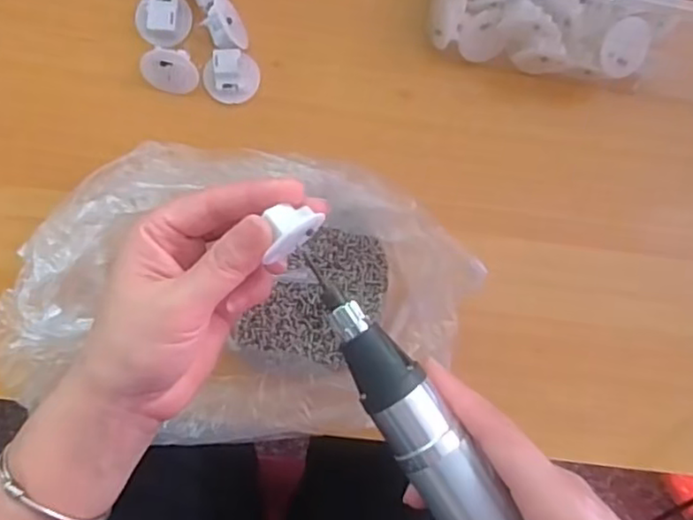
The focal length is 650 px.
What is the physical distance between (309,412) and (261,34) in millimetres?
228

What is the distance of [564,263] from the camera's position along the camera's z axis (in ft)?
1.38

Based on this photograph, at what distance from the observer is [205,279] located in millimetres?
267

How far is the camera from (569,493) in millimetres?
254

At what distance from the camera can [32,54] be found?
0.38 m

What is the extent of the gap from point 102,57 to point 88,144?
0.05 meters

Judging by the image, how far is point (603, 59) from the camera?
380 mm

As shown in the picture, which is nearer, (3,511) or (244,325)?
(3,511)

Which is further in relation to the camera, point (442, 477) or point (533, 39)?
point (533, 39)

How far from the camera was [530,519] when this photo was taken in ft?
0.85

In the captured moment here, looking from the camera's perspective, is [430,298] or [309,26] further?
[309,26]

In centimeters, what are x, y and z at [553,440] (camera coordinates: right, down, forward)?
(12.5, 10.9, 39.6)

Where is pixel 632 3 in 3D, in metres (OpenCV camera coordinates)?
(0.169, -0.151, 0.391)

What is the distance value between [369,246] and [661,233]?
20.4 cm

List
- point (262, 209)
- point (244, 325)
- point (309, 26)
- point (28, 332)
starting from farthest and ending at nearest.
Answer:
point (309, 26) → point (244, 325) → point (28, 332) → point (262, 209)

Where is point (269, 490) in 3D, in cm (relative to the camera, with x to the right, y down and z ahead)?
(-7.3, 21.6, 60.5)

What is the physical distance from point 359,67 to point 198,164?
128 mm

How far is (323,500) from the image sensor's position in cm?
49.3

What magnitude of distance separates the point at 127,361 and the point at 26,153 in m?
0.18

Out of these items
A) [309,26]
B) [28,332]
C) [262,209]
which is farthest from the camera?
[309,26]

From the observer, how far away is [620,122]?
1.416ft

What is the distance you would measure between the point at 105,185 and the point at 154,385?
0.12 meters

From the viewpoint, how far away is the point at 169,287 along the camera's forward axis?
0.880 ft
